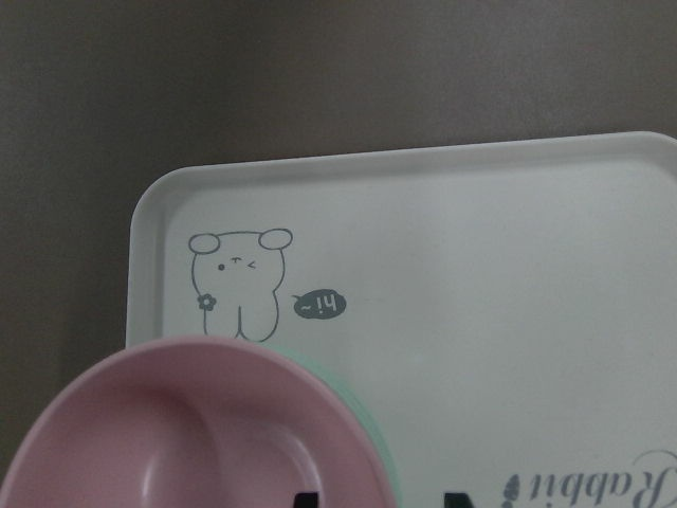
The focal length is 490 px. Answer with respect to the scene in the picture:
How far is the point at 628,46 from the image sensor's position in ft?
0.896

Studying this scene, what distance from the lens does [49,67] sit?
1.026 feet

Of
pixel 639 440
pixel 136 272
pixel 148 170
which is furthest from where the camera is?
pixel 148 170

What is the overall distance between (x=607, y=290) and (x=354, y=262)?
131 millimetres

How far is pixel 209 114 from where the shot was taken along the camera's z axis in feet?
0.965

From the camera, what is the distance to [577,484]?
235mm

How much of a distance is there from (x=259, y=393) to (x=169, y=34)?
0.760 ft

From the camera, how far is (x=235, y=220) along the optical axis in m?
0.278

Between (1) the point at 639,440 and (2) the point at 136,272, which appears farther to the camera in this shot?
(2) the point at 136,272

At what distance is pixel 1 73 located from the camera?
1.038 feet

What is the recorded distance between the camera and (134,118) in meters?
0.299

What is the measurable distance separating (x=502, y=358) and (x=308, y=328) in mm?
102

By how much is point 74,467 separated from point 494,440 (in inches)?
7.43

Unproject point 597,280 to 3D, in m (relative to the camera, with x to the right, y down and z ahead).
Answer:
(0.132, 0.015, 0.251)

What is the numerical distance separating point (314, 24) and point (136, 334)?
209 millimetres

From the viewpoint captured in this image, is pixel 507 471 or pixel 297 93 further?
pixel 297 93

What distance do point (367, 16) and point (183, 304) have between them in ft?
0.660

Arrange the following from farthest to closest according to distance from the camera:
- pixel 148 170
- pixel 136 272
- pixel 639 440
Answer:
1. pixel 148 170
2. pixel 136 272
3. pixel 639 440

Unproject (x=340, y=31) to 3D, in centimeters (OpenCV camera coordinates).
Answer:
(0.0, -13.3, 29.5)

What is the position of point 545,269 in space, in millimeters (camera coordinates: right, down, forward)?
(107, 9, 255)

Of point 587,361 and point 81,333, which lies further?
point 81,333

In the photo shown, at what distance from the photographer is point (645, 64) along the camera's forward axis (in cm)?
27.0

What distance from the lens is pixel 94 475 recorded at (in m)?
0.199
